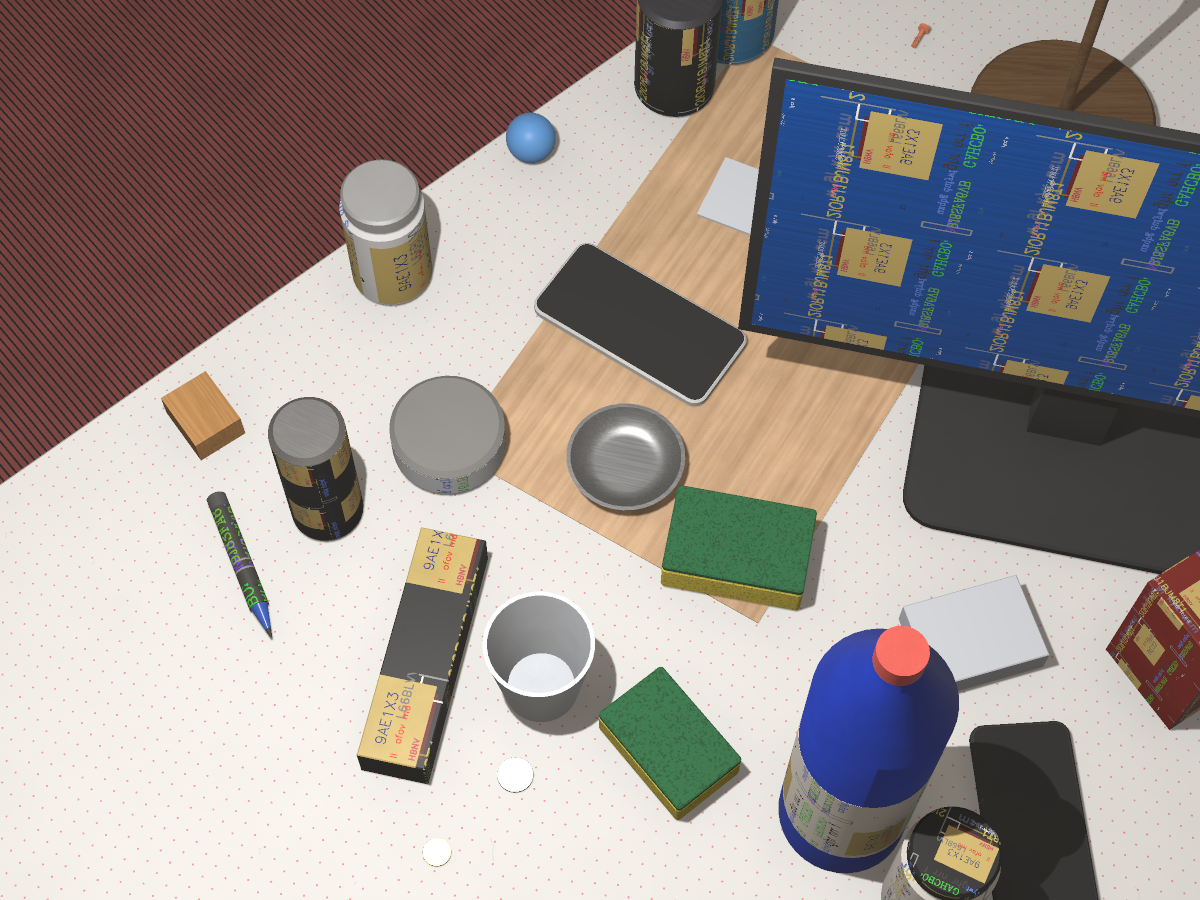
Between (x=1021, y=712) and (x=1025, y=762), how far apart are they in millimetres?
40

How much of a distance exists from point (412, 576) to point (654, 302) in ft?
0.979

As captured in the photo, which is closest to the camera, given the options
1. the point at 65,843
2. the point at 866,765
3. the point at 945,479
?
the point at 866,765

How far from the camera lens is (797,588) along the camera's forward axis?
1.471m

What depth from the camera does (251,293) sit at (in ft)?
8.004

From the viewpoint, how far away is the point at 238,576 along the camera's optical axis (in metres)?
1.501

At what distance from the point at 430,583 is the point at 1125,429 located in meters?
0.532

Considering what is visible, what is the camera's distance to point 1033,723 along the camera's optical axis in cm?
145.9

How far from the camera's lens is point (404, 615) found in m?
1.463

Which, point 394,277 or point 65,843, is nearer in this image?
point 65,843

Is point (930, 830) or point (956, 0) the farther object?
point (956, 0)

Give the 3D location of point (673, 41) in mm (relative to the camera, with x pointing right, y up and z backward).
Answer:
(57, 314, -1600)

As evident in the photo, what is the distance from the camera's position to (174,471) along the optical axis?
61.04 inches

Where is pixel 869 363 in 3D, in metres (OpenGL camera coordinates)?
(0.206, 0.066, -1.593)

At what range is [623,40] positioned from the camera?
2604mm

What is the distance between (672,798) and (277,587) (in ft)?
1.082

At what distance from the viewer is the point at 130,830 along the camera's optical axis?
143.0cm

